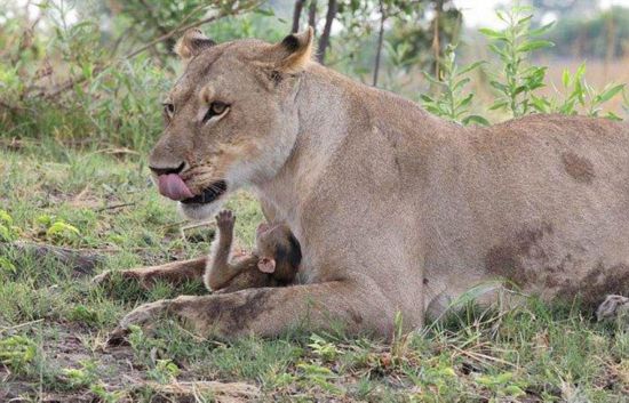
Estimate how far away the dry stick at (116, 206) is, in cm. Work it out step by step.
Endpoints: (96, 210), (136, 203)
Actual size ≈ 20.8 cm
Size in pixels = √((136 − 96)² + (210 − 203)²) = 41 px
Focal length ≈ 2440 px
Distance = focal length × actual size ÷ size in pixels = 2440 × 20.8 ÷ 41 = 1237.9 cm
